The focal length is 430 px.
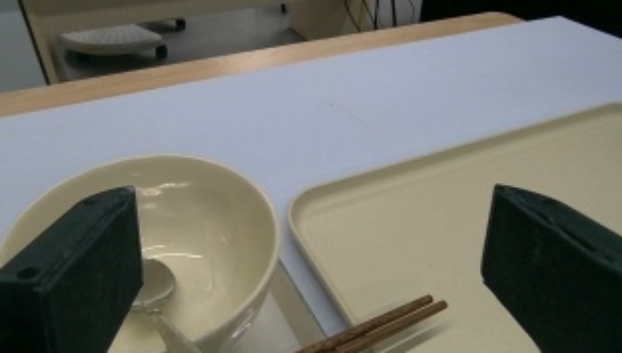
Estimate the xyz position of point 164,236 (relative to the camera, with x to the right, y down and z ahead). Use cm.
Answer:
(-8.4, 3.4, 24.1)

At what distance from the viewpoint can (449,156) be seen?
14.08 inches

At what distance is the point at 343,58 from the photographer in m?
0.508

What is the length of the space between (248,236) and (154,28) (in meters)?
2.097

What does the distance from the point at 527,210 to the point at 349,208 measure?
8.59 inches

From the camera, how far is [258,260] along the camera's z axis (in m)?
0.199

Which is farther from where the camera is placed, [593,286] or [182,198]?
[182,198]

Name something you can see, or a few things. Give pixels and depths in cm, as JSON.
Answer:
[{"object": "chopsticks", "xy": [353, 336], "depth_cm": 21.0}, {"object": "tray", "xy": [543, 174], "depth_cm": 35.7}, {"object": "bowl", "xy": [174, 244], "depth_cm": 24.3}, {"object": "metal spoon", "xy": [160, 288], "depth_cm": 21.9}]

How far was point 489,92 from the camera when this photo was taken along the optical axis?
465mm

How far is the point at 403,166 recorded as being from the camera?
339 millimetres

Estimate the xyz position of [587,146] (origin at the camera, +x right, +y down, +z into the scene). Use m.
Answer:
(0.234, -0.025, 0.393)

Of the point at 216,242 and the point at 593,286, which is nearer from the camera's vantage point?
the point at 593,286

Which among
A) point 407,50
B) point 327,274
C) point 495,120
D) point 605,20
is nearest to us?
point 327,274

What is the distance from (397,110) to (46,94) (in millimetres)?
366

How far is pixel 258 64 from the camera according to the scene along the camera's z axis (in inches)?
20.90

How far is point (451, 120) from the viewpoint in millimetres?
415

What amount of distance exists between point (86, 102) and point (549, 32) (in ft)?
1.931

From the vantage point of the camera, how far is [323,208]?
0.303 meters
